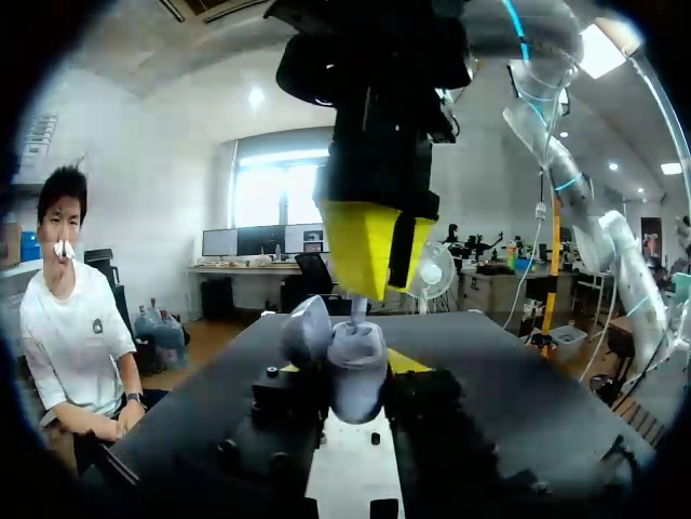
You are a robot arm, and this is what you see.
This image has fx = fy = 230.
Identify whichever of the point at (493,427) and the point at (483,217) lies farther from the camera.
The point at (483,217)
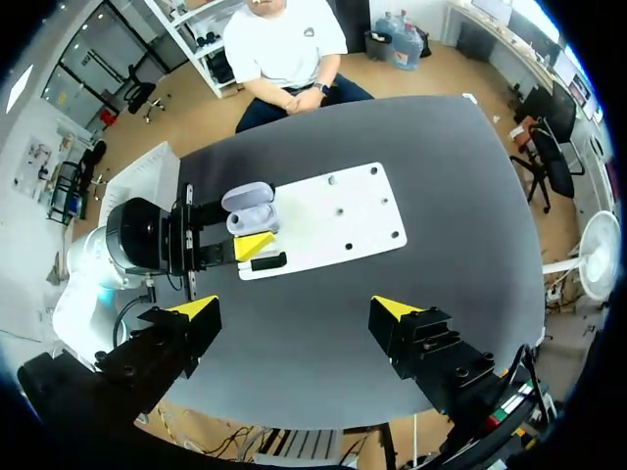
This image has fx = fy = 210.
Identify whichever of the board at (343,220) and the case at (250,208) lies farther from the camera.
The board
